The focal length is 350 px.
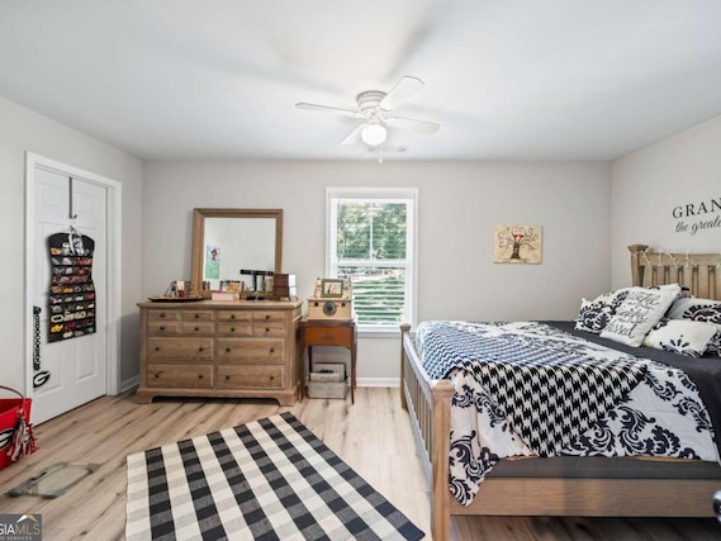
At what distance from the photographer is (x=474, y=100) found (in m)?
2.34

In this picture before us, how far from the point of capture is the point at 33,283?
2740 mm

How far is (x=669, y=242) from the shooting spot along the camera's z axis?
9.62 ft

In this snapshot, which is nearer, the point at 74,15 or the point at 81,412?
the point at 74,15

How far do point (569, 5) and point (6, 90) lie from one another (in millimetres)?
3273

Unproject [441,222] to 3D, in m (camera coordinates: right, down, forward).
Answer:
(0.85, -0.50, 3.69)

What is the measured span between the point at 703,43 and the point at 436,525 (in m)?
2.61

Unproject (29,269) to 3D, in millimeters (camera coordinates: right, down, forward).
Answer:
(-2429, -9, 2644)

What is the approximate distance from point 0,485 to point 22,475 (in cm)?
10

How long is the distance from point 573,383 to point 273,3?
7.17 ft

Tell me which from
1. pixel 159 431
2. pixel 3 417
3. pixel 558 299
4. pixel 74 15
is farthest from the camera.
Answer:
pixel 558 299

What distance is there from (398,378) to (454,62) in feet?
9.54

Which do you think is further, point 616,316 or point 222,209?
point 222,209

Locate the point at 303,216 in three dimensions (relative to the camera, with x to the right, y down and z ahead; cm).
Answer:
(-60, -58, 375)

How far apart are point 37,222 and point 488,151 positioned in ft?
12.5

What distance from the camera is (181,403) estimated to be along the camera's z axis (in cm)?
325

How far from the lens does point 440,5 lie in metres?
1.50

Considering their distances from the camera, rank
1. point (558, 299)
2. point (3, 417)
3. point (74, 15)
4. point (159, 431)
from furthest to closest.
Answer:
1. point (558, 299)
2. point (159, 431)
3. point (3, 417)
4. point (74, 15)

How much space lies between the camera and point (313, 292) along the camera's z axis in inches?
147

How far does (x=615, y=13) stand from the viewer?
153 cm

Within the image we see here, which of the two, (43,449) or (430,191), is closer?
(43,449)

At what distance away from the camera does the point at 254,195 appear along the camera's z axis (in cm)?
376

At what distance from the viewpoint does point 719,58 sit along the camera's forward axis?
5.99 feet
